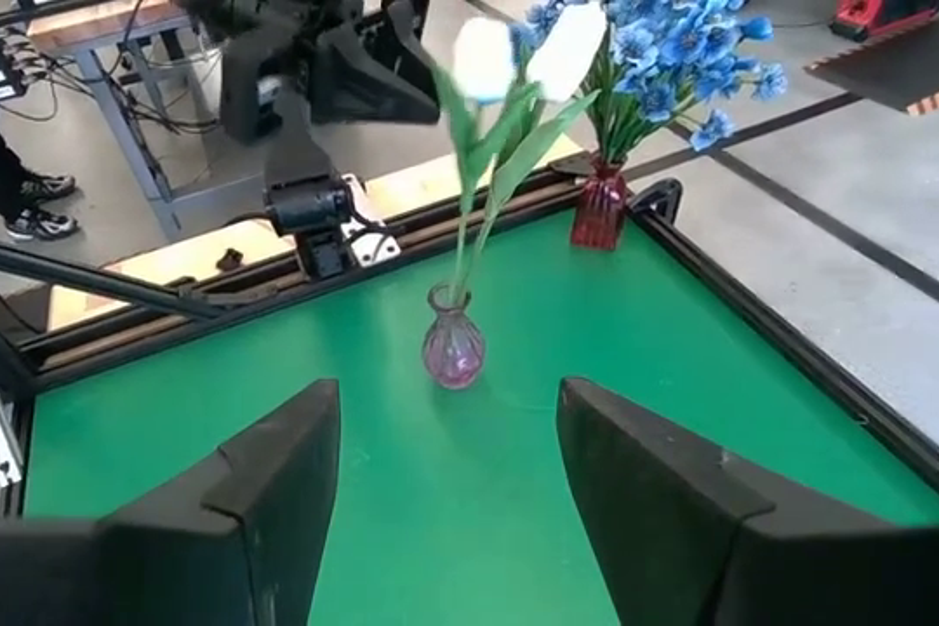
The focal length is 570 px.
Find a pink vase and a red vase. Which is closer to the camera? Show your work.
Pink vase: pixel (454, 348), depth ≈ 51.2 cm
Red vase: pixel (600, 202), depth ≈ 62.4 cm
Depths: 51.2 < 62.4
Closer to the camera: pink vase
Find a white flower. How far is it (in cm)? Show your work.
Location: (559, 66)
Endpoints: (548, 36), (590, 63)
Span in pixels = sqrt((590 - 548)^2 + (63 - 36)^2) = 50 px
Physical span ≈ 3.2 cm
Distance = focal length * physical span / span in pixels = 570 * 3.2 / 50 = 36.5 cm
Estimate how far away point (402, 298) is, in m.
0.649
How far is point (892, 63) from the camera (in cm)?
230.5
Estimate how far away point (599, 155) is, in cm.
59.8
